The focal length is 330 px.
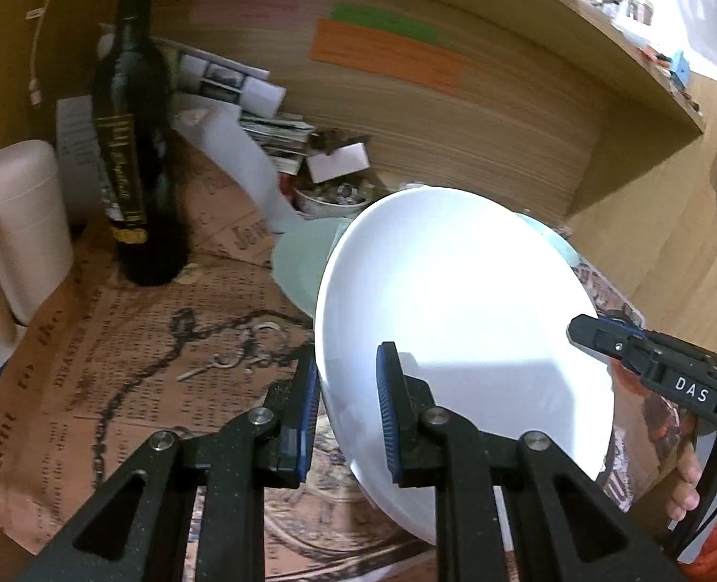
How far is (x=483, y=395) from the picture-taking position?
148 millimetres

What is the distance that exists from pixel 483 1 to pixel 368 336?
14.95 inches

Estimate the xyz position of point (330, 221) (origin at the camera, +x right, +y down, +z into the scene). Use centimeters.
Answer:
(-3.3, -8.2, 38.3)

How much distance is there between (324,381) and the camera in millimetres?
105

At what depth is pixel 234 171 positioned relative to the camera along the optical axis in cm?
28.8

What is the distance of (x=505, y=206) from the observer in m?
0.531

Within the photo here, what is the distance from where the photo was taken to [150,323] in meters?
0.228

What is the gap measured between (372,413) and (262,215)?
25.0 cm

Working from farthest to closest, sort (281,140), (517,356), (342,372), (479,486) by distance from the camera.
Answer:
(281,140), (517,356), (342,372), (479,486)

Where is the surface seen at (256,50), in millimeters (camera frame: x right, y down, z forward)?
(-132, -310, 328)

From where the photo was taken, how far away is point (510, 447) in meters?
0.072

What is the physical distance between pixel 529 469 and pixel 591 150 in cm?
64.1

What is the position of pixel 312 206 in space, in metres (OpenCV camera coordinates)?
(-0.055, -0.102, 0.385)

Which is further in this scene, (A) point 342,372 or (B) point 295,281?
(B) point 295,281

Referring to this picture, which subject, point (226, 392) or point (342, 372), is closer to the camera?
point (342, 372)

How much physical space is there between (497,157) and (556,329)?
1.254ft

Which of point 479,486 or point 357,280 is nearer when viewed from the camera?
point 479,486

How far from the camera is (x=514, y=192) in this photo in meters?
0.514

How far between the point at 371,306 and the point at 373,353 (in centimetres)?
2.2

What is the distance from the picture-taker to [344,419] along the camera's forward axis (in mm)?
103

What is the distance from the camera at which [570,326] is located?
0.181m

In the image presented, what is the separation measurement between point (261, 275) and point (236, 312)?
2.14 inches

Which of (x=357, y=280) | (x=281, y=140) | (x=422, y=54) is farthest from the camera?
(x=422, y=54)
